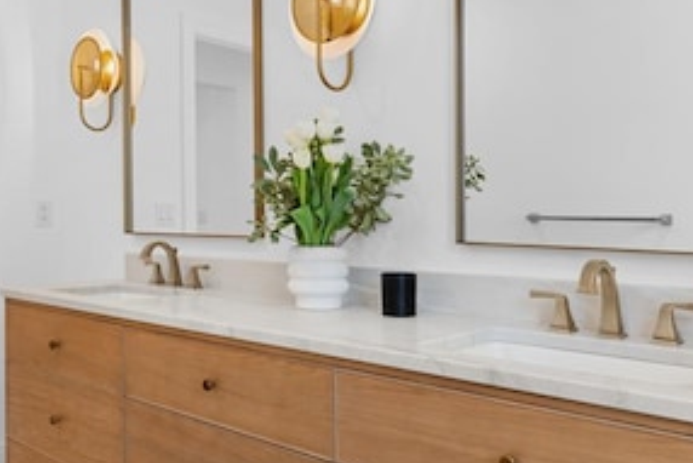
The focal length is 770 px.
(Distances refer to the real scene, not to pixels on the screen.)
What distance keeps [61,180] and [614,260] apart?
2.45 m

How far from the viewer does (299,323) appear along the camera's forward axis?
1760 millimetres

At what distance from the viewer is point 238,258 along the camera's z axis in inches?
99.8

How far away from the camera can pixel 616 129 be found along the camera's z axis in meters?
1.69

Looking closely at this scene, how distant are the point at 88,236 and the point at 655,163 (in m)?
2.33

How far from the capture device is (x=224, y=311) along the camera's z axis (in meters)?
1.99

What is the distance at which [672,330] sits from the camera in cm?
154

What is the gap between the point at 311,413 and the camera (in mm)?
1562

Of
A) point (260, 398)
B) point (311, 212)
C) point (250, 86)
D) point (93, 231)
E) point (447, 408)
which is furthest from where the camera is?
point (93, 231)

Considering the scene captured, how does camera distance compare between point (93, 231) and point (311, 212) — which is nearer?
point (311, 212)

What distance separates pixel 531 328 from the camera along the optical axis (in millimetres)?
1757

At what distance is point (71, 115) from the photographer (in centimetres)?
321

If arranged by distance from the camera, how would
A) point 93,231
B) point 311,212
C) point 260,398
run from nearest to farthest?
point 260,398 < point 311,212 < point 93,231

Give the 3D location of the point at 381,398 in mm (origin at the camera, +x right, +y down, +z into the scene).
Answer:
(63, 311, 1439)

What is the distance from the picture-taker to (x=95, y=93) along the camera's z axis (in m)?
3.03

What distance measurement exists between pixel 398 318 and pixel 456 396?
21.7 inches

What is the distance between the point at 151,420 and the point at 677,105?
144 centimetres

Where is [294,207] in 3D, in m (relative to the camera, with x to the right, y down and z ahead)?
(-0.15, -0.07, 2.10)

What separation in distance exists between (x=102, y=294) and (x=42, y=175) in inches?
38.5

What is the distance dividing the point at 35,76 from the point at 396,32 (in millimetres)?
1935

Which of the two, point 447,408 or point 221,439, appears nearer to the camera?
point 447,408

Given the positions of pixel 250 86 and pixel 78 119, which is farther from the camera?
pixel 78 119

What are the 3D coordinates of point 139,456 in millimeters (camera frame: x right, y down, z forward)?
(-545, 589, 2001)
